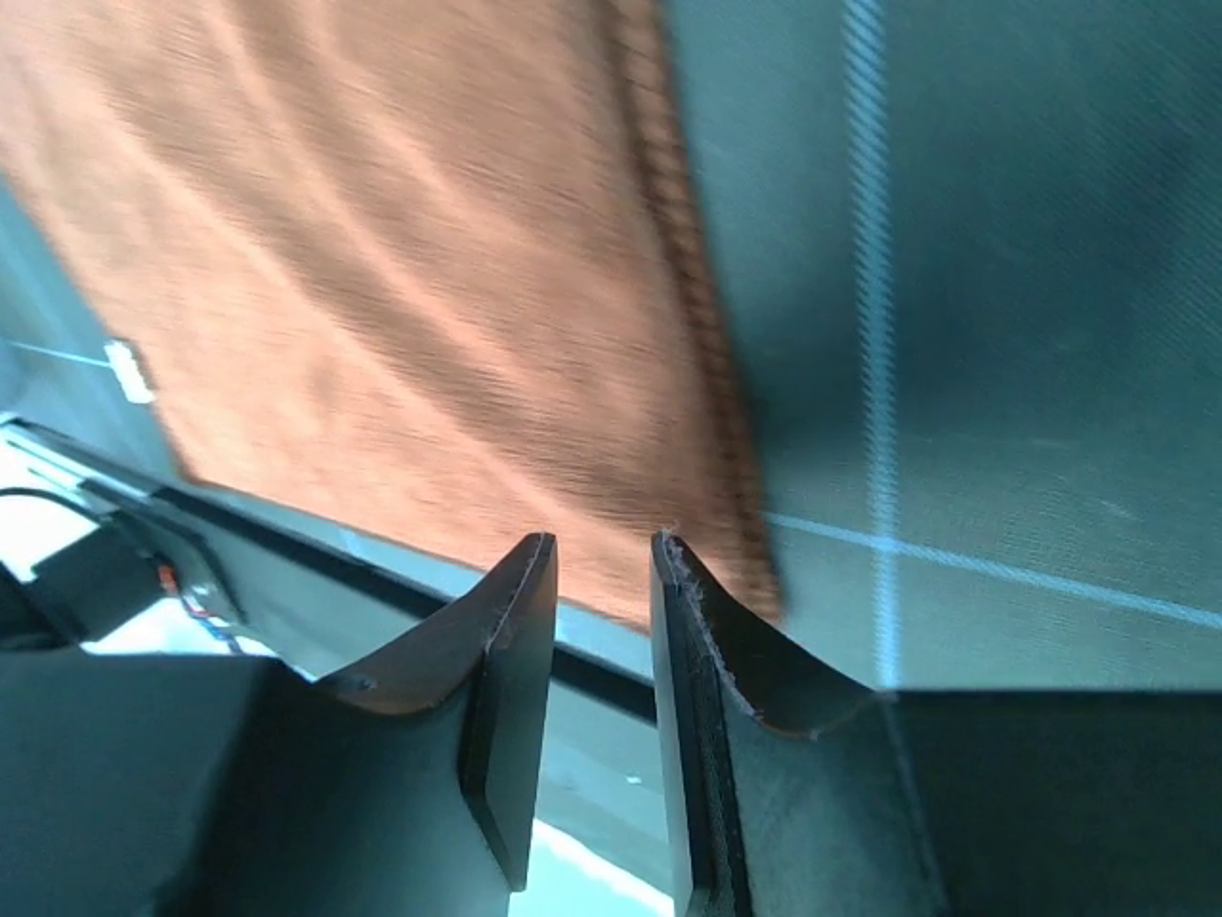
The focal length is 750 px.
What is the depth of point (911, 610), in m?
0.140
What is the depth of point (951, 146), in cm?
9.3
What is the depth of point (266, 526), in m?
0.366
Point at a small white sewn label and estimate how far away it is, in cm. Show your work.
Pixel: (121, 354)
Endpoints: (112, 340), (144, 403)
Span in pixels = sqrt((144 - 112)**2 + (403 - 340)**2) = 71 px
Physical span ~ 2.9 cm
Distance = focal length * physical span / span in pixels = 750 * 2.9 / 71 = 30.6 cm
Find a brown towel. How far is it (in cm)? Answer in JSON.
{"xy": [388, 234], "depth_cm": 16.0}
